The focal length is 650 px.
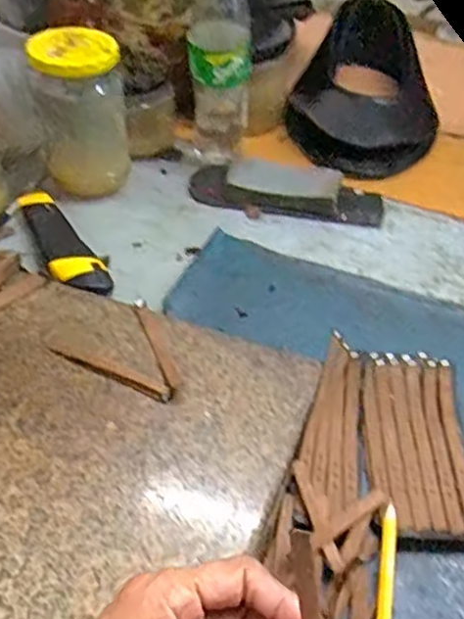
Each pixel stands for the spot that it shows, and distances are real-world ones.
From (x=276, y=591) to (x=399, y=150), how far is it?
511mm

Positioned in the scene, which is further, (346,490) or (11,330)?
(11,330)

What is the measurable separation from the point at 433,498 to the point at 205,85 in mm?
409

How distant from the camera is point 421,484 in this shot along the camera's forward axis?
400mm

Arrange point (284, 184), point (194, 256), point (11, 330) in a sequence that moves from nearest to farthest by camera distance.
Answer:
point (11, 330), point (194, 256), point (284, 184)

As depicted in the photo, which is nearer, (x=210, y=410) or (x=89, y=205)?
(x=210, y=410)

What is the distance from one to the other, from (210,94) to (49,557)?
0.437m

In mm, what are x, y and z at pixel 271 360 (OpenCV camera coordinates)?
(28, 36, 448)

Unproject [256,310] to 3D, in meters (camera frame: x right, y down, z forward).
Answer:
(0.020, 0.001, 0.517)

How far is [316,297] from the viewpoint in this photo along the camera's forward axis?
0.521 metres

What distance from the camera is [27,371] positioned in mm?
434

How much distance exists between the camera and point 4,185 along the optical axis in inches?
22.77

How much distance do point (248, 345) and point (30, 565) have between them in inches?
7.86

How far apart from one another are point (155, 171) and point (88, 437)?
0.320 m

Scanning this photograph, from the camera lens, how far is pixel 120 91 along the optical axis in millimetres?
567

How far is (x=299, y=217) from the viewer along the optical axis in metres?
0.594

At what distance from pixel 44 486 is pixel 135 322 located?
5.44 inches

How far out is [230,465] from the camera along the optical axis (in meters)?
0.388

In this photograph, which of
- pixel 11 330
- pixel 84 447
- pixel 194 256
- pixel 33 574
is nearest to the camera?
pixel 33 574

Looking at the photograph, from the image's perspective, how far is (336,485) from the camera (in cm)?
40.3

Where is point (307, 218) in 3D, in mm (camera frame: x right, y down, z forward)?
(69, -81, 592)

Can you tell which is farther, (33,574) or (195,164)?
(195,164)

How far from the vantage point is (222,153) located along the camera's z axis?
64.8cm
